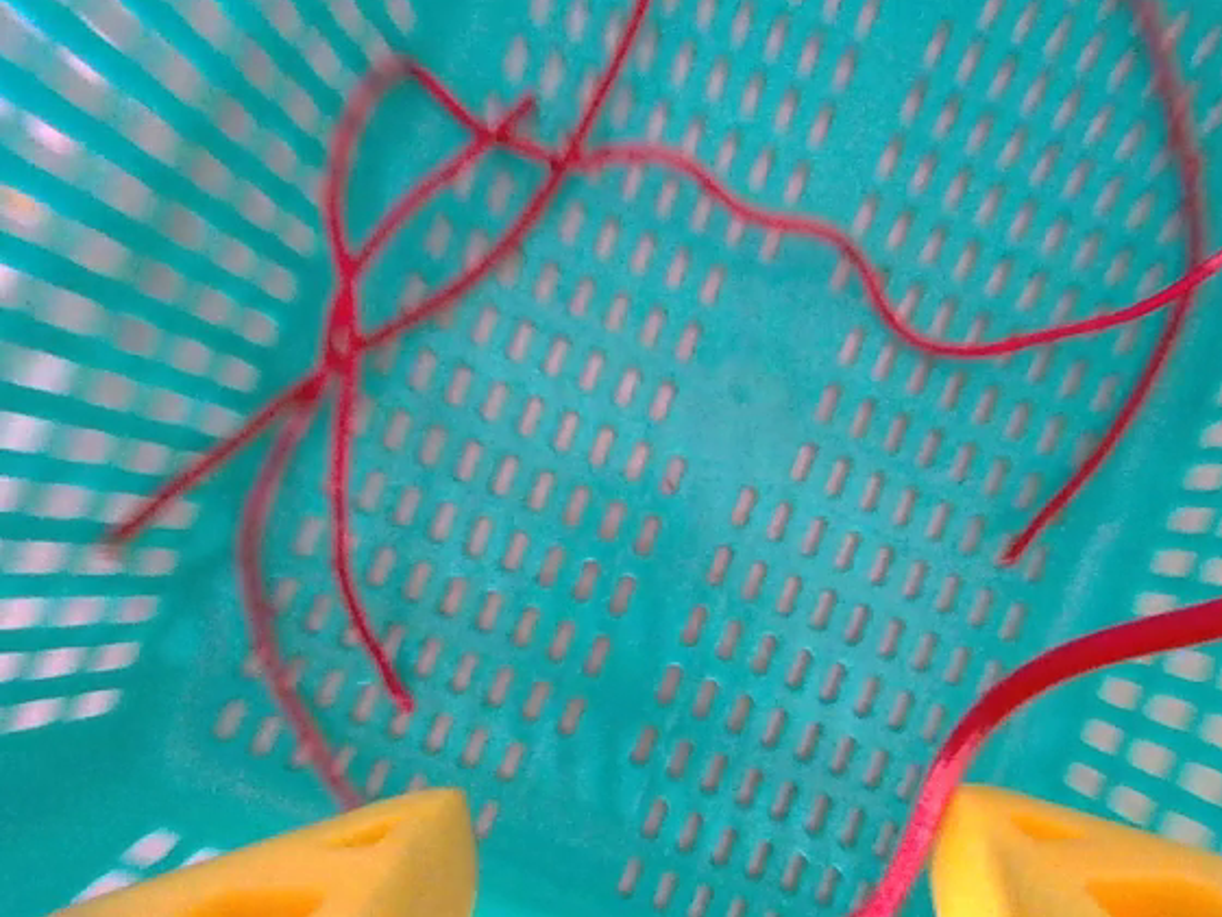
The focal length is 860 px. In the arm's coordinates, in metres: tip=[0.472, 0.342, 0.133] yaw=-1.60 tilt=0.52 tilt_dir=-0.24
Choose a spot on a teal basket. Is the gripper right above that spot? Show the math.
Teal basket: at (685, 523)
Spot straight below the gripper: (645, 684)
Gap right in the image ≈ 0.009 m
Gap up in the image ≈ 0.037 m
Image right, in the arm's axes = (cos(yaw), sin(yaw)) = (cos(-1.60), sin(-1.60)) = (-0.029, -1.000)
Image up, in the arm's axes = (-sin(yaw), cos(yaw)) = (1.000, -0.029)
Move = gap right · image right + gap up · image up = 0.009 · (-0.029, -1.000) + 0.037 · (1.000, -0.029) = (0.037, -0.010) m
New position = tip + move = (0.472, 0.342) + (0.037, -0.010) = (0.509, 0.332) m
Distance to move = √(0.037² + (-0.010)²) = 0.038 m
Lined up (within 0.02 m)? 0.038 ≥ 0.02, so no
